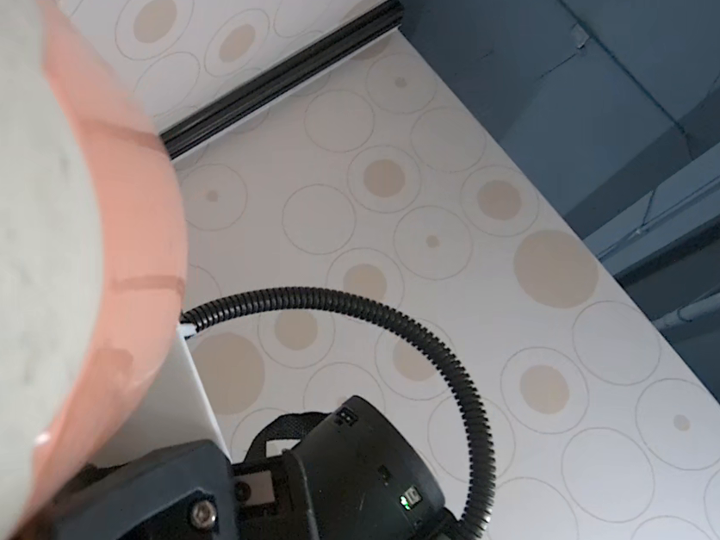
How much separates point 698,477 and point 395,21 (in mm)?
694

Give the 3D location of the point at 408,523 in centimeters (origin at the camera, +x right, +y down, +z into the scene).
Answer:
(1.8, 10.0, 25.6)

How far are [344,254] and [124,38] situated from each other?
395 millimetres

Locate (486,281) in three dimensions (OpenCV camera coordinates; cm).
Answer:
(15.5, 1.7, 87.1)

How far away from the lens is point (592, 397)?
844 millimetres

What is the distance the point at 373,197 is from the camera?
0.88 metres

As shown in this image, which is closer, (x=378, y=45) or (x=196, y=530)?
(x=196, y=530)

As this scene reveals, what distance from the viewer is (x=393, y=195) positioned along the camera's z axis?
88.9 cm

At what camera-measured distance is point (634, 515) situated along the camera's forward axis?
2.640 ft

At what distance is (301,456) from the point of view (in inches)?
10.06

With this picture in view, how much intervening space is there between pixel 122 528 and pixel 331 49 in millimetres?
886

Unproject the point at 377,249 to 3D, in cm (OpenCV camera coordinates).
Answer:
(1.5, -2.5, 85.8)

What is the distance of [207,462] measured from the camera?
154 millimetres

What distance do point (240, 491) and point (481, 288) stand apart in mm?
721

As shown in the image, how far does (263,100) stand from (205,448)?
2.582ft

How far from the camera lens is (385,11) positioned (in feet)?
3.13

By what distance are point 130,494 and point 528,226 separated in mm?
842

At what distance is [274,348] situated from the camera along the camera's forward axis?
78.4cm

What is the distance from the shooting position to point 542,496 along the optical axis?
78.9 cm
